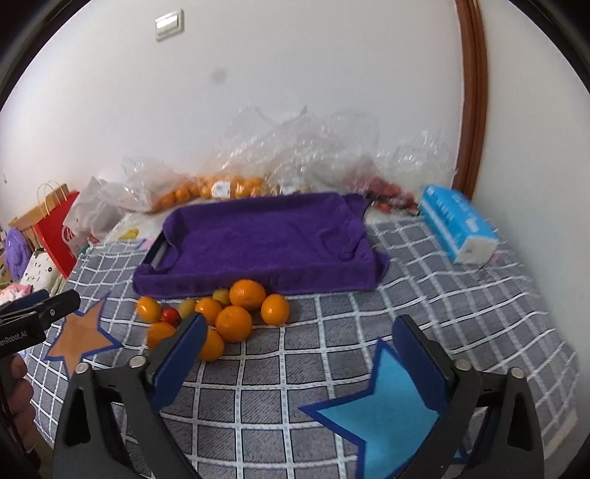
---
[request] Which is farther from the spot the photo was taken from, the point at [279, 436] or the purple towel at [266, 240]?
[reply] the purple towel at [266, 240]
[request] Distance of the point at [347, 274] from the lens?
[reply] 26.5 cm
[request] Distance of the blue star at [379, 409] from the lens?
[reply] 15.6 cm
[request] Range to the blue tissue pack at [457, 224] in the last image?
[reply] 28.0 cm
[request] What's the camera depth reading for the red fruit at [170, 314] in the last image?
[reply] 23.2 cm
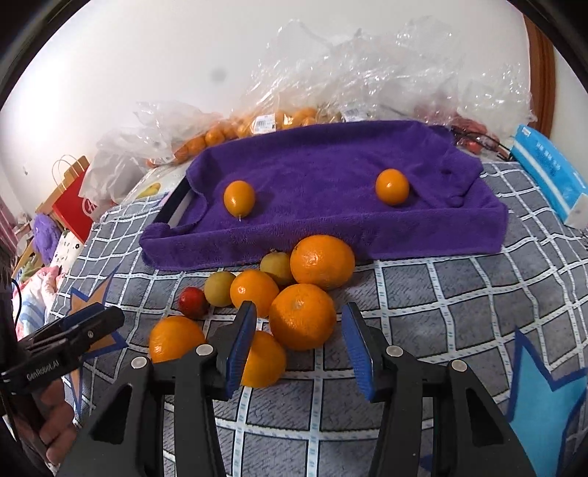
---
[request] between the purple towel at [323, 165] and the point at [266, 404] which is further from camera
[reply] the purple towel at [323, 165]
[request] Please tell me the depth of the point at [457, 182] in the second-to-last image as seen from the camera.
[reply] 52.1 cm
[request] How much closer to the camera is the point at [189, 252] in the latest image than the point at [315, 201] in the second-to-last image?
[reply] 24.9 cm
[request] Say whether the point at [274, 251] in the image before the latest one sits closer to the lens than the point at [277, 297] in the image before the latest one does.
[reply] no
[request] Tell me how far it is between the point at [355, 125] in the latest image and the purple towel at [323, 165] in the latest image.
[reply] 8.6 cm
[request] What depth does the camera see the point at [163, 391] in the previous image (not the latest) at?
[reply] 6.1 cm
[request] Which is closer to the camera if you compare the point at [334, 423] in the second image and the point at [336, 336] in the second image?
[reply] the point at [334, 423] in the second image
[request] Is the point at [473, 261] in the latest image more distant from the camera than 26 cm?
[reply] no
